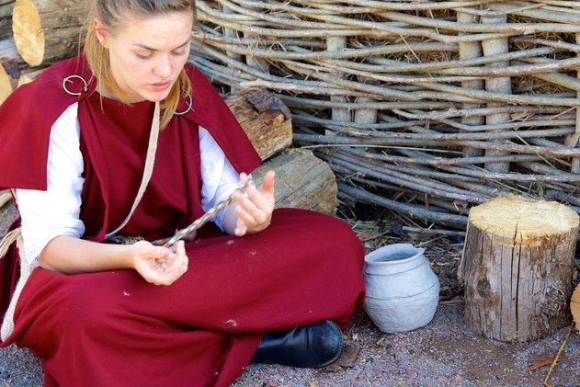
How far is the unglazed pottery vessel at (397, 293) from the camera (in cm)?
303.5
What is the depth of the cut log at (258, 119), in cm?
362.5
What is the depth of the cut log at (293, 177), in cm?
361.9
